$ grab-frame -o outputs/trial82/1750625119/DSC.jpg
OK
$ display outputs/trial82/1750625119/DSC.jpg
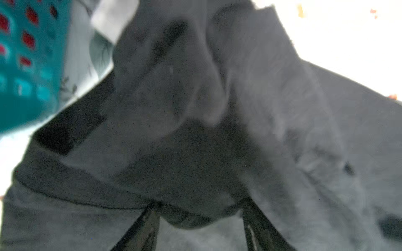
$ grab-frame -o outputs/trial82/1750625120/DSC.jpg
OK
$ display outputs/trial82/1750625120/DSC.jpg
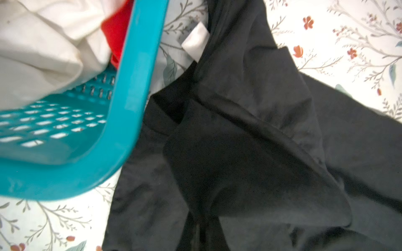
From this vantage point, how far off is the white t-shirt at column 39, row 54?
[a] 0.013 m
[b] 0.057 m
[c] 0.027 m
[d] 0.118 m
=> d
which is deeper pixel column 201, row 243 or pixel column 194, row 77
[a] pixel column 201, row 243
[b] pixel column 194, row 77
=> b
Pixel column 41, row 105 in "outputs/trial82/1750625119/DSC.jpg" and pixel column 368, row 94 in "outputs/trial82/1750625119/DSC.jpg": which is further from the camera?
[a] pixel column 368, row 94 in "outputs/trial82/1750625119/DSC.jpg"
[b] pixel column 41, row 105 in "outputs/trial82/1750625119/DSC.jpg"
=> a
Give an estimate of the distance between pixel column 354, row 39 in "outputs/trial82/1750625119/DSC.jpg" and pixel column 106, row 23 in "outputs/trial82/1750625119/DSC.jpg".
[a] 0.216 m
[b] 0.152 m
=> a
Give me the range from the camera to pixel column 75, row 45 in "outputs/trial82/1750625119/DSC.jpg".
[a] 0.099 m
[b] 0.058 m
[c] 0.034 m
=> a
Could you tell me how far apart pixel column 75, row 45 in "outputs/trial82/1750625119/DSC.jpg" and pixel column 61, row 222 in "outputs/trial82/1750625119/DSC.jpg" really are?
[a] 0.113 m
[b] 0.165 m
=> a
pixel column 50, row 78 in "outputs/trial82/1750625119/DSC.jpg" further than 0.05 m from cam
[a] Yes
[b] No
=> a
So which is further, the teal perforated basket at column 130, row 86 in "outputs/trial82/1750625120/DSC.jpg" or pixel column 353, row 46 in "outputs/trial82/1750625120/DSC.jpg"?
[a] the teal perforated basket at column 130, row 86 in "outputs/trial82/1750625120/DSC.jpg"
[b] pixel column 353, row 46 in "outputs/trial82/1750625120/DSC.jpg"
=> b
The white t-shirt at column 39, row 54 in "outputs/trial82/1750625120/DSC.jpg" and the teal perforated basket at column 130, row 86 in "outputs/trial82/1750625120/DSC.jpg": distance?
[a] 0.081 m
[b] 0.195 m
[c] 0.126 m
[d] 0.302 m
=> c
